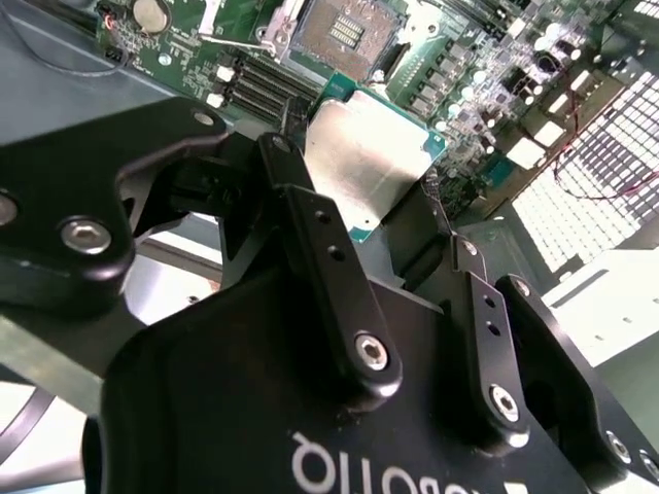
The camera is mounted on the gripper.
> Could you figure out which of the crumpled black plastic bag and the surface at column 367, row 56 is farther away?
no crumpled black plastic bag visible
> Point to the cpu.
column 371, row 165
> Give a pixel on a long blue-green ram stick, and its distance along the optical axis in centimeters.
not in frame
